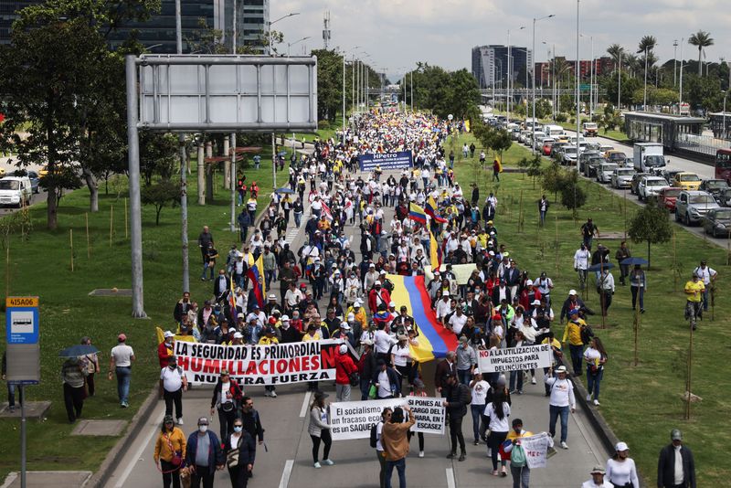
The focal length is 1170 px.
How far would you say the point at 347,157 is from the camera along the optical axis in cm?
7869

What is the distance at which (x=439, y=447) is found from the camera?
18.9 metres

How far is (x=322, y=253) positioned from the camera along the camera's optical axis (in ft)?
113

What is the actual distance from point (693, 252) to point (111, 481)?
2955cm

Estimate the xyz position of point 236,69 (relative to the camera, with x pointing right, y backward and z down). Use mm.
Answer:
(-3332, -30047, -4485)

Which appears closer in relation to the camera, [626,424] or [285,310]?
[626,424]

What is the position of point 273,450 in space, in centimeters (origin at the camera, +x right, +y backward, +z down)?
(-147, -1864, 331)

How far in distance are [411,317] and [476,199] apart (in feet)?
80.9

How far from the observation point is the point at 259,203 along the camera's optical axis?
59219 millimetres

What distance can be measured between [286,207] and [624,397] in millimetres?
26580

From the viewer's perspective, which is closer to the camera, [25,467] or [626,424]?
[25,467]

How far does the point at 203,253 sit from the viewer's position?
36250 millimetres

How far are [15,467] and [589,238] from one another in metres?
26.0

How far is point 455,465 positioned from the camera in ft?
58.5

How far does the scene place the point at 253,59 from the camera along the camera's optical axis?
29938 millimetres

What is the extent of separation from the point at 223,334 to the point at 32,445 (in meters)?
4.45

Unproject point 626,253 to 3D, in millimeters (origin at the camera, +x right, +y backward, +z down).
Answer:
(7502, -33531, 276)

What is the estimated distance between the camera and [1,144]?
141 ft

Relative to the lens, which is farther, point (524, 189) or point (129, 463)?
point (524, 189)

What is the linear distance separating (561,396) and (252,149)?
34.7 m

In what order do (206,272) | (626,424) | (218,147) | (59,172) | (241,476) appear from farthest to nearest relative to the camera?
(218,147) → (59,172) → (206,272) → (626,424) → (241,476)

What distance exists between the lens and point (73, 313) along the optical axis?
2973cm

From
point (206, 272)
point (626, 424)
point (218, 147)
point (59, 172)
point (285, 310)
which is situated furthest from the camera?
point (218, 147)
